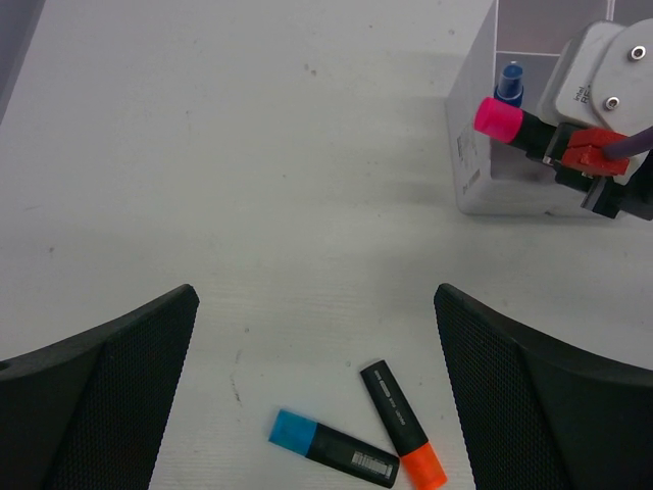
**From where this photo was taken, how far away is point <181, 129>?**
0.405 metres

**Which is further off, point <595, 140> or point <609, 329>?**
Point <609, 329>

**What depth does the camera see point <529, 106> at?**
0.378 metres

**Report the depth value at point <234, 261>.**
0.366 metres

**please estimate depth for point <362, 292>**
0.366 metres

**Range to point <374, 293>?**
0.367 metres

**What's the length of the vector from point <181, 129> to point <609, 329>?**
0.464 metres

